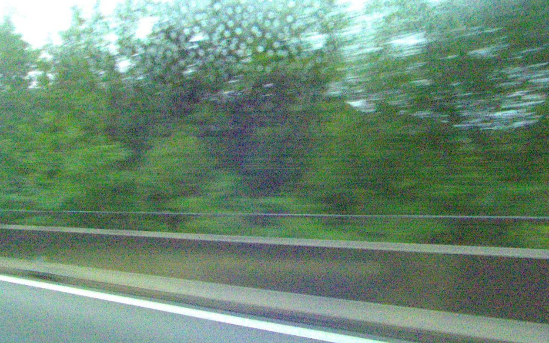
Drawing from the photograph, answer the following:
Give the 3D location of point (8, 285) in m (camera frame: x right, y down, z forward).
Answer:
(-4.84, 1.99, 7.46)

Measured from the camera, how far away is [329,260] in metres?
5.90

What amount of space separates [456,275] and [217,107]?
784 inches

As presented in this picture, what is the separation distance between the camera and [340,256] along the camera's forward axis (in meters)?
5.82

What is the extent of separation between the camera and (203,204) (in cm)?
1798

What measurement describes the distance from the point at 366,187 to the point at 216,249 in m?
11.6

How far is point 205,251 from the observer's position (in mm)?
7027

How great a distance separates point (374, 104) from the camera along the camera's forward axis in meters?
14.6

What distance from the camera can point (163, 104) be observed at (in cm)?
2467

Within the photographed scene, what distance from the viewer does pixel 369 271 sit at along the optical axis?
5597 millimetres

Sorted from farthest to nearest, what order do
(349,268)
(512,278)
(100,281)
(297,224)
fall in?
1. (297,224)
2. (100,281)
3. (349,268)
4. (512,278)

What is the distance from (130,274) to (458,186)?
9.89m

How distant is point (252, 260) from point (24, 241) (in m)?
6.54

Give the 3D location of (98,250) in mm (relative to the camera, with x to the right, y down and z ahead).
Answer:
(-3556, 1526, 8402)

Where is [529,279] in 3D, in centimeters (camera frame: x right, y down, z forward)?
(279, 114, 476)

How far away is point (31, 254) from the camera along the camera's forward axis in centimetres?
960

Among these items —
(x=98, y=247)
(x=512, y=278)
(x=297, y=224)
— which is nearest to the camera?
(x=512, y=278)

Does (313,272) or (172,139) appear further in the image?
(172,139)

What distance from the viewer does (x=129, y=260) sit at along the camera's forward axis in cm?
793

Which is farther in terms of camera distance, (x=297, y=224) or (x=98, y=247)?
(x=297, y=224)

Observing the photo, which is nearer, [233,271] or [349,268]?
[349,268]

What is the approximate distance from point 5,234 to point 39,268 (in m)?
2.57

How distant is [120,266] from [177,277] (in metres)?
1.49
